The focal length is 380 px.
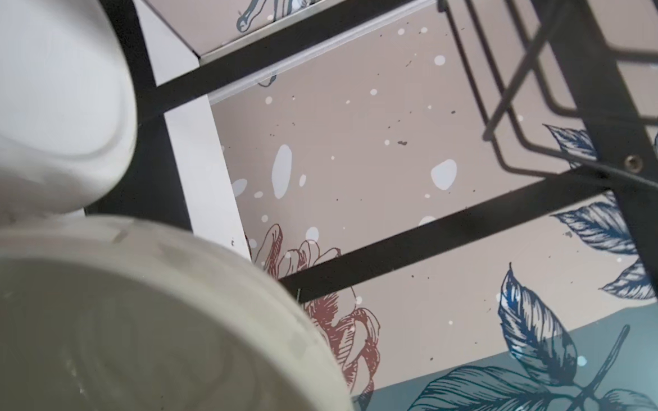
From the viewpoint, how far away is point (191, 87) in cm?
16.8

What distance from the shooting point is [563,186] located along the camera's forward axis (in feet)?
0.427

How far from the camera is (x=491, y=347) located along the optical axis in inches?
15.89

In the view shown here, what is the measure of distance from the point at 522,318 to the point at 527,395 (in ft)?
0.255

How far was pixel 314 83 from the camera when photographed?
0.518 metres

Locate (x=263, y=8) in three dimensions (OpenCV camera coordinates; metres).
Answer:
(-0.076, -0.217, 0.481)

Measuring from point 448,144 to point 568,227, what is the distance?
159 millimetres

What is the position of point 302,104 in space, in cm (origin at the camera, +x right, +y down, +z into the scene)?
(-3.4, -12.2, 51.7)

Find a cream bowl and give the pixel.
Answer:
(73,410)

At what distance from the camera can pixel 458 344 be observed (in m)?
0.412

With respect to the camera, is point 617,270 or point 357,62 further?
point 357,62

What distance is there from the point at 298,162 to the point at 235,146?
0.305 feet

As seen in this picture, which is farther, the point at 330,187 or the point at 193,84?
the point at 330,187

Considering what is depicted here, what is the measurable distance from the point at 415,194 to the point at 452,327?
5.98 inches

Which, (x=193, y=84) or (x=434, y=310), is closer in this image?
(x=193, y=84)

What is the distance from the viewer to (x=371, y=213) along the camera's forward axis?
0.464 metres

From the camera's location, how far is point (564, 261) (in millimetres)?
400

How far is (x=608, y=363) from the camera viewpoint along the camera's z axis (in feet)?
1.221
